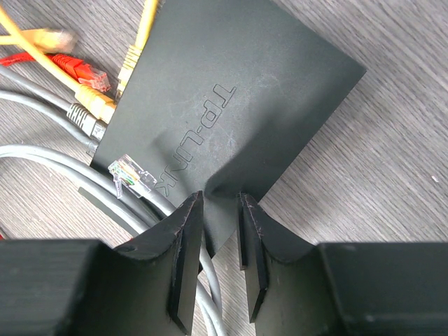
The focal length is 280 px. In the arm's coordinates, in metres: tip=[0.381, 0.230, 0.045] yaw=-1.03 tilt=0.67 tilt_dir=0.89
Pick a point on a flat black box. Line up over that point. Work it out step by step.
Flat black box: at (231, 91)
Where the gripper would land: (223, 195)
Gap right in the image: about 0.004 m
Gap up in the image: about 0.058 m
Image right, in the arm's axes = (cos(yaw), sin(yaw)) = (cos(-1.03), sin(-1.03)) = (0.515, -0.857)
Image up, in the arm's axes = (-sin(yaw), cos(yaw)) = (0.857, 0.515)
Move = gap right * image right + gap up * image up = 0.004 * (0.515, -0.857) + 0.058 * (0.857, 0.515) = (0.052, 0.026) m
New position = tip + move = (0.381, 0.230) + (0.052, 0.026) = (0.433, 0.256) m
Length of the move = sqrt(0.052^2 + 0.026^2) = 0.058 m
Lined up before moving (within 0.02 m)? 0.058 >= 0.02, so no
